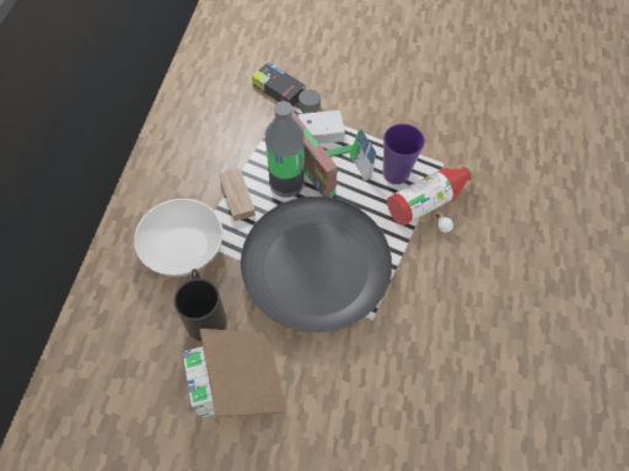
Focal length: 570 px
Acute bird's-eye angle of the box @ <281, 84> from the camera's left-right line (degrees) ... 39
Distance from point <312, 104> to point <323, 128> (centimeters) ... 6.6
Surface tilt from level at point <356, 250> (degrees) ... 2
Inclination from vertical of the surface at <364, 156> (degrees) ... 11
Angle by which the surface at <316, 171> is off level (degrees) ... 89
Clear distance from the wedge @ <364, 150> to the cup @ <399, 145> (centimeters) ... 1.4
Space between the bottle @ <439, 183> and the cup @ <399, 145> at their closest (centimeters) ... 2.5
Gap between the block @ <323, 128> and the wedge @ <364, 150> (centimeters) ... 3.8
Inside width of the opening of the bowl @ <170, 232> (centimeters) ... 14.9
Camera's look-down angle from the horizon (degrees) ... 61
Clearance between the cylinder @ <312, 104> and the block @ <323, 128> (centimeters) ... 2.0
